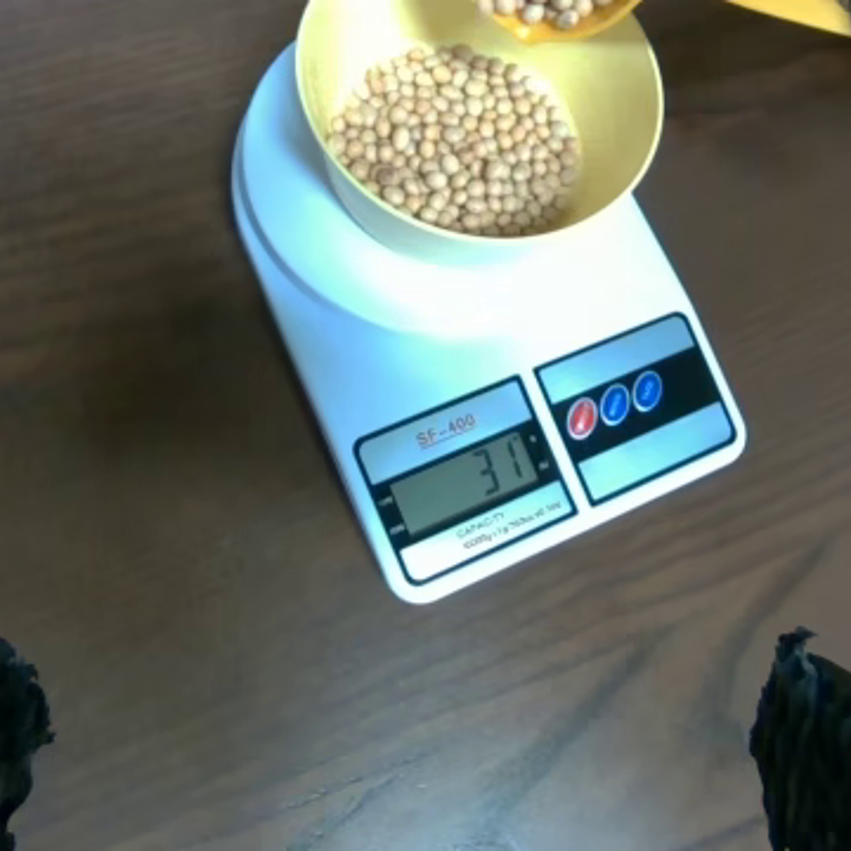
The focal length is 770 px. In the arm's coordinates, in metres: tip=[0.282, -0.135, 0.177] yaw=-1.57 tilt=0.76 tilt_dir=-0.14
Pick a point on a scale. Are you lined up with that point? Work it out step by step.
Scale: at (355, 294)
Going straight down, the gripper lands at: (336, 672)
Gap right in the picture ≈ 0.000 m
Gap up in the picture ≈ 0.128 m
Picture right, in the arm's axes = (cos(yaw), sin(yaw)) = (cos(-1.57), sin(-1.57)) = (0.001, -1.000)
Picture up, in the arm's axes = (-sin(yaw), cos(yaw)) = (1.000, 0.001)
Move = gap right × picture right + gap up × picture up = 0.000 × (0.001, -1.000) + 0.128 × (1.000, 0.001) = (0.128, 0.000) m
Target = tip + move = (0.282, -0.135) + (0.128, 0.000) = (0.410, -0.135) m
Length of the move = √(0.128² + 0.000²) = 0.128 m
Lined up (within 0.02 m)? 0.128 ≥ 0.02, so no
